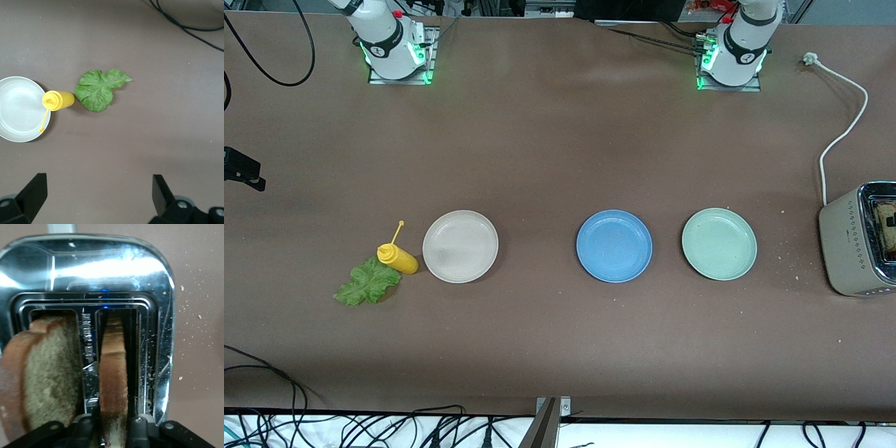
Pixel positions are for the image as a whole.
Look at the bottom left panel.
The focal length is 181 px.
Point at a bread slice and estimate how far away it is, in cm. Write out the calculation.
Pixel: (114, 382)
Edges: (99, 382), (127, 381)
Apparent size = √((127 - 99)² + (382 - 381)²) = 28 px
Real size ≈ 1.8 cm
Distance = focal length · real size / apparent size = 181 · 1.8 / 28 = 11.6 cm
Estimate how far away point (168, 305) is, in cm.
15.0
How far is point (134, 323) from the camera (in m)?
0.157
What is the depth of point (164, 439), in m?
0.104
